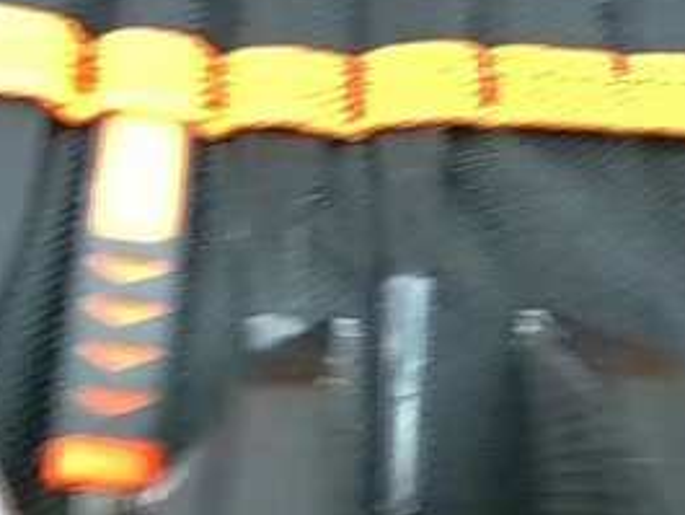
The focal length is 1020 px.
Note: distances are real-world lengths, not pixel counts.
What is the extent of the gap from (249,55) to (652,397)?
0.060m

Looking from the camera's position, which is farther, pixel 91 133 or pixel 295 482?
pixel 91 133

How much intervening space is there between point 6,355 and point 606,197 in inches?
2.54

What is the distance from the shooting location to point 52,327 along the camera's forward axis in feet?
0.328

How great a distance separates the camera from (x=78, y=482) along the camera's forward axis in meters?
0.090

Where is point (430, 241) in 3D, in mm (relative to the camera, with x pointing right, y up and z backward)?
(9, 2, -107)

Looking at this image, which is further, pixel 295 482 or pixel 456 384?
pixel 456 384

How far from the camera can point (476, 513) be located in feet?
0.307

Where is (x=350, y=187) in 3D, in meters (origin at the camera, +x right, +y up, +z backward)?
(0.001, 0.007, -0.110)

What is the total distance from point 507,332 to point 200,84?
4.2 centimetres

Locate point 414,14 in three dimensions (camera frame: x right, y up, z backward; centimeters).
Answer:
(0.8, 2.8, -11.8)

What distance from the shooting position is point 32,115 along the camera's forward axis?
10.6 centimetres

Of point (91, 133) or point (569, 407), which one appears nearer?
point (569, 407)

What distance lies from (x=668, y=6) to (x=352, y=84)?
41 mm

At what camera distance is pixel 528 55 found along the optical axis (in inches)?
4.60

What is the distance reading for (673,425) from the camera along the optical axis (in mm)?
73

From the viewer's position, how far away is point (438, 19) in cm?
11.8

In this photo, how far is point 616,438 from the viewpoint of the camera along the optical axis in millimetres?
72

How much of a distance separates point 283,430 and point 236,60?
53mm

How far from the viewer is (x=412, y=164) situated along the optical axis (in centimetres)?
11.0
